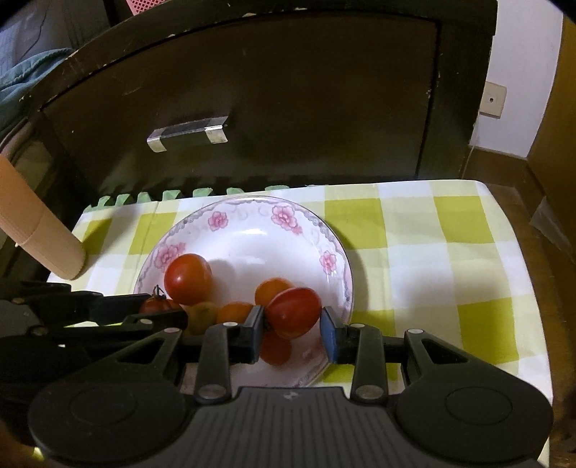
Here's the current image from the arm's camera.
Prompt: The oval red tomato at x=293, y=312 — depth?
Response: 13.5 centimetres

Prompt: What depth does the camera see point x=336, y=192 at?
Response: 26.3 centimetres

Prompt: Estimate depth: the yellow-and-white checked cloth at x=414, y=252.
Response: 21.6 centimetres

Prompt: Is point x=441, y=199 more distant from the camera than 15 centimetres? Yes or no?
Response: Yes

